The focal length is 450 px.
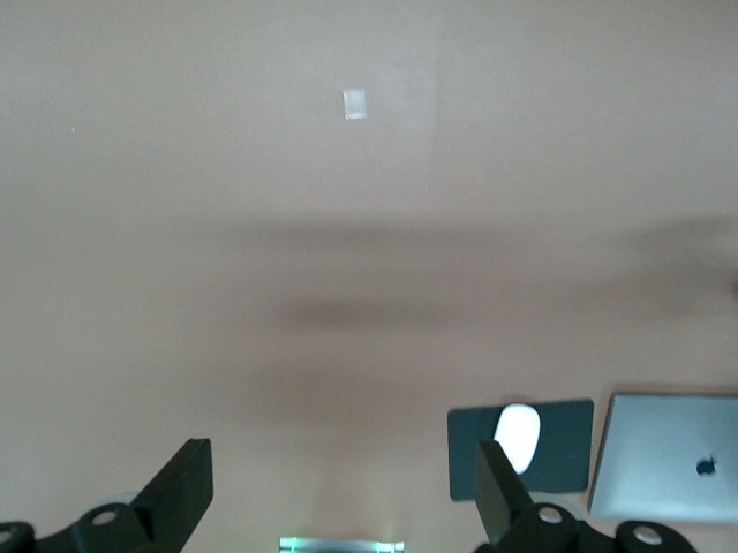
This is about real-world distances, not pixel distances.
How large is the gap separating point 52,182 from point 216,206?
198mm

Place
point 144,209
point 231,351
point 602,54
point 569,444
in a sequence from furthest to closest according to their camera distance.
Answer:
point 569,444 > point 231,351 > point 144,209 > point 602,54

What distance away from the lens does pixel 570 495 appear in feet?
2.211

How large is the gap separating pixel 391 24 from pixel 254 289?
1.147 feet

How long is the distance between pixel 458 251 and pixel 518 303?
0.108 meters

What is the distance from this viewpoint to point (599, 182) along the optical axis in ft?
1.748

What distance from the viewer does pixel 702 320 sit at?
0.587 m

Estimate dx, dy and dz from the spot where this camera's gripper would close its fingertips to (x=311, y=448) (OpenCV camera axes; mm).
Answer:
(-78, 181, 485)

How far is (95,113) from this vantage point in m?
0.510

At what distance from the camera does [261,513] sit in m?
0.685

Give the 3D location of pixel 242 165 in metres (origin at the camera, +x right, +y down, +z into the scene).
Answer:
(-0.153, -0.138, 0.527)

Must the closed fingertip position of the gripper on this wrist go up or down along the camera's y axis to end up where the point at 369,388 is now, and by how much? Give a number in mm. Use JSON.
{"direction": "down", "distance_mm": 86}

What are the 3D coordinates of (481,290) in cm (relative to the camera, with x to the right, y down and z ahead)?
(14.0, 1.2, 57.5)

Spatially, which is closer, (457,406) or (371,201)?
(371,201)

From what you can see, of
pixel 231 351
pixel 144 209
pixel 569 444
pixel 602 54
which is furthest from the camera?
pixel 569 444

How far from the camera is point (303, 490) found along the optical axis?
67.1 centimetres

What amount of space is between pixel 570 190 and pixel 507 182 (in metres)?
0.077

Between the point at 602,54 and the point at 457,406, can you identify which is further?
the point at 457,406

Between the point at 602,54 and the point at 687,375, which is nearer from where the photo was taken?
the point at 602,54

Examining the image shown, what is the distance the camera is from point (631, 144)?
519 millimetres

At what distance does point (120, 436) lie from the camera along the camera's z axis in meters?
0.643

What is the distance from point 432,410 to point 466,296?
0.572 ft

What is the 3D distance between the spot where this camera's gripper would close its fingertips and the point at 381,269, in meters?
0.410

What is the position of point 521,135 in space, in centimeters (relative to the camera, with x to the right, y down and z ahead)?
(17.3, -17.0, 51.7)

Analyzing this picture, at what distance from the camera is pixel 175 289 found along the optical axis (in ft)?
1.885

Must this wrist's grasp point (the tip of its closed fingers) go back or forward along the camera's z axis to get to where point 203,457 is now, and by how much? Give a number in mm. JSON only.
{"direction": "back", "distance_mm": 20}

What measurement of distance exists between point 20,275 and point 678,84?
0.829 meters
